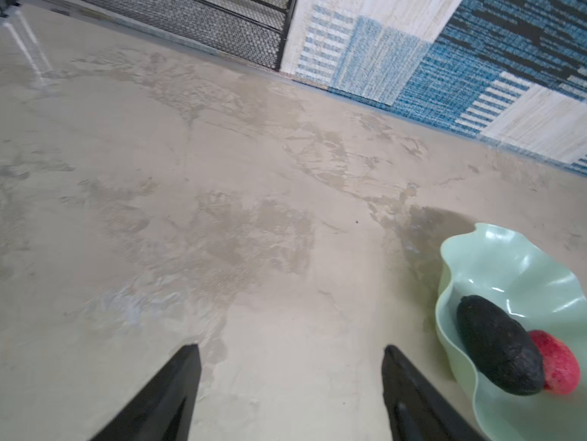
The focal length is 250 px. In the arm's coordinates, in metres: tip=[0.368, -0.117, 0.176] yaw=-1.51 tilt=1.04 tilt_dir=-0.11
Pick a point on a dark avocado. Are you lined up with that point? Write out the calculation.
Dark avocado: pixel (500, 350)
Going straight down, the gripper lands at: (237, 374)
Offset right in the picture ≈ 0.251 m
Offset up in the picture ≈ 0.018 m
Picture right, in the arm's axes = (cos(yaw), sin(yaw)) = (cos(-1.51), sin(-1.51)) = (0.061, -0.998)
Picture up, in the arm's axes = (-sin(yaw), cos(yaw)) = (0.998, 0.061)
Move = offset right * picture right + offset up * picture up = 0.251 * (0.061, -0.998) + 0.018 * (0.998, 0.061) = (0.033, -0.249) m
Goal = tip + move = (0.368, -0.117) + (0.033, -0.249) = (0.401, -0.366) m
Distance to move = sqrt(0.033^2 + (-0.249)^2) = 0.251 m
Lined up (within 0.02 m)? 0.251 >= 0.02, so no
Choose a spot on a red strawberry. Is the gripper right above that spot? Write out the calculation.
Red strawberry: pixel (560, 369)
Going straight down, the gripper lands at: (237, 374)
Offset right in the picture ≈ 0.319 m
Offset up in the picture ≈ 0.003 m
Picture right, in the arm's axes = (cos(yaw), sin(yaw)) = (cos(-1.51), sin(-1.51)) = (0.061, -0.998)
Picture up, in the arm's axes = (-sin(yaw), cos(yaw)) = (0.998, 0.061)
Move = offset right * picture right + offset up * picture up = 0.319 * (0.061, -0.998) + 0.003 * (0.998, 0.061) = (0.022, -0.318) m
Goal = tip + move = (0.368, -0.117) + (0.022, -0.318) = (0.390, -0.435) m
Distance to move = sqrt(0.022^2 + (-0.318)^2) = 0.319 m
Lined up (within 0.02 m)? 0.319 >= 0.02, so no
